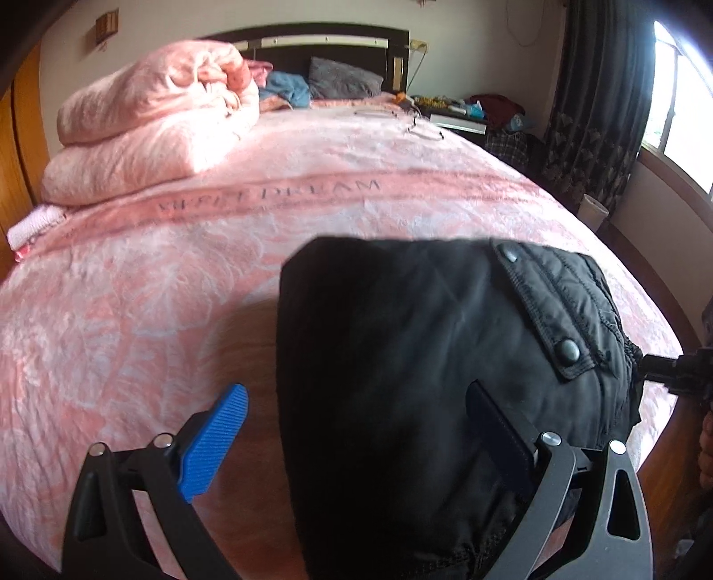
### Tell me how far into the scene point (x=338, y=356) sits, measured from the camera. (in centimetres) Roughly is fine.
Roughly 14 cm.

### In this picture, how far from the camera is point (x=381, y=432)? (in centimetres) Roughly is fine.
Looks like 11 cm.

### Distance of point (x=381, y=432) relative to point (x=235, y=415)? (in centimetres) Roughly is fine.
About 6 cm, straight-line.

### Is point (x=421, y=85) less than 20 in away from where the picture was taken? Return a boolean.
false

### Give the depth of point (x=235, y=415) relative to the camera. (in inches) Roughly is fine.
Approximately 4 in.

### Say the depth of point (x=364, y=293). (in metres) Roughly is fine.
About 0.16 m.

